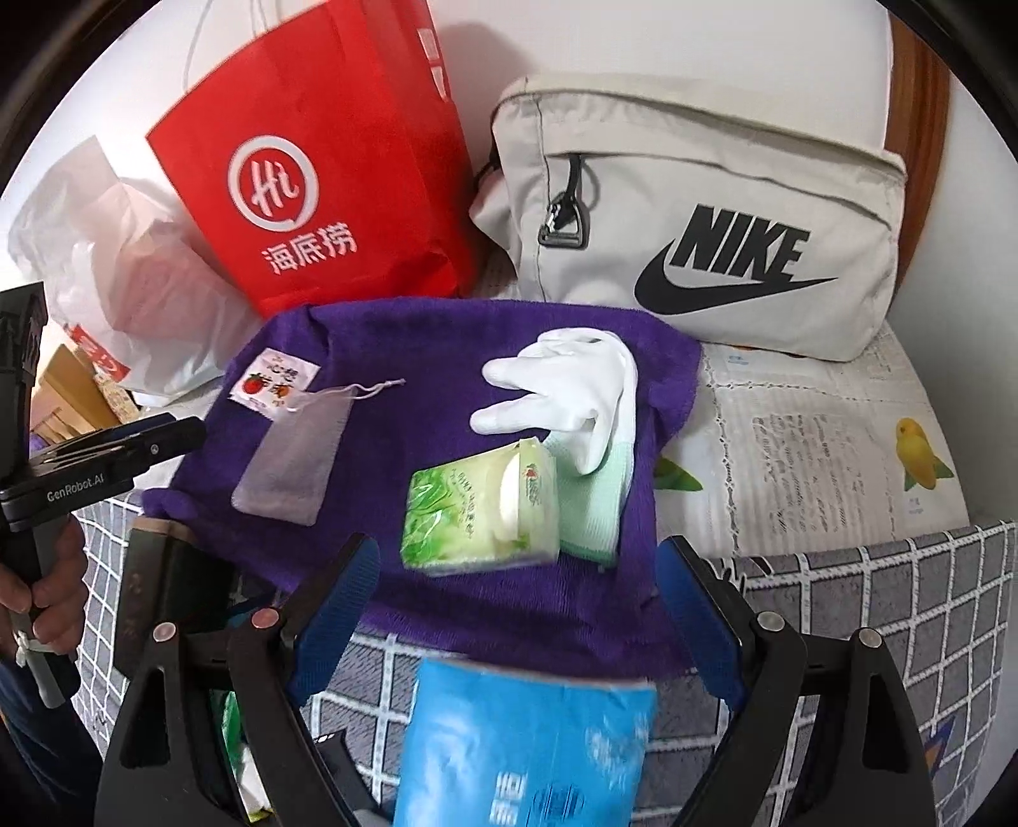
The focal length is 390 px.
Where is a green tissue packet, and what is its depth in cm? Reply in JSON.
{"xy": [485, 512], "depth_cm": 16.8}
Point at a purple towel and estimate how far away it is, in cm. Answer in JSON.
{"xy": [567, 618], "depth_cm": 16.7}
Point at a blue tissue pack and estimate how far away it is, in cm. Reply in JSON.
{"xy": [496, 747], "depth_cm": 10.1}
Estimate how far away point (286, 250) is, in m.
0.254
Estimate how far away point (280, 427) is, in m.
0.264
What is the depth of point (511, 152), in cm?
21.5
